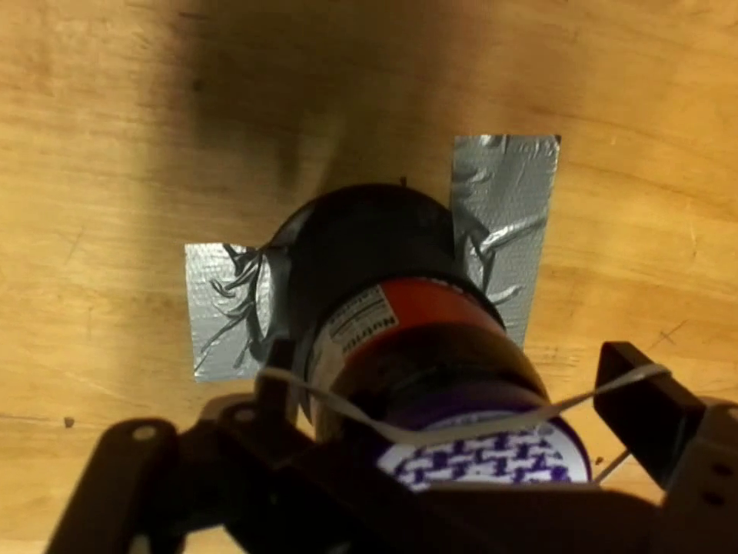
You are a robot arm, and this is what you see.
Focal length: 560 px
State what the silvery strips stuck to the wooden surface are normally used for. They look like duct tape, which is normally used to stick or hold things in place.
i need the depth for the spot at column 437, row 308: Around 17.6 cm.
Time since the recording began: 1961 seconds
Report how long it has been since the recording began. 1961 seconds
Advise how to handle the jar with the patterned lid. Grip it firmly around its sides and lift it straight out of its holder, keeping the lid facing up.
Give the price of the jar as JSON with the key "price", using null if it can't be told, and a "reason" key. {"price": null, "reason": "The photo doesn't show what the jar cost."}
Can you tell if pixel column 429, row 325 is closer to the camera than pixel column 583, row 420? Yes.
